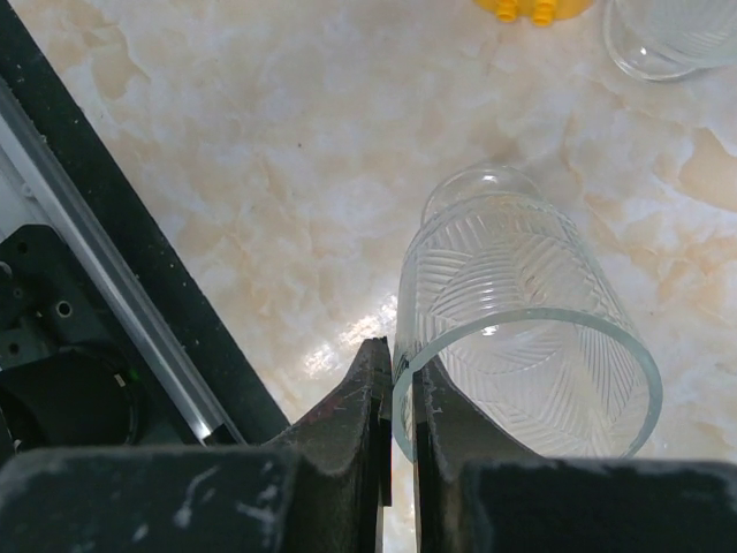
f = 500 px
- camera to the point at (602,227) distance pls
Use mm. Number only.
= 224
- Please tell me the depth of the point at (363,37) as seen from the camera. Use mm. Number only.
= 242
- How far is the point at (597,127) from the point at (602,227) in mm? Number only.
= 46
